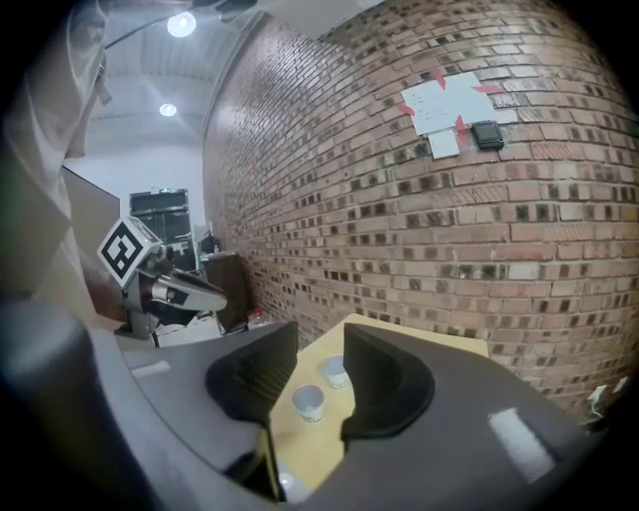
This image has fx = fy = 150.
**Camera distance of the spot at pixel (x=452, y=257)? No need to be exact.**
About 407mm

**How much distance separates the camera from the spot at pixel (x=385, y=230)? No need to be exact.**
About 561mm

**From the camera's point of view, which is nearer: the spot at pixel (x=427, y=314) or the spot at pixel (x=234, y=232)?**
The spot at pixel (x=427, y=314)

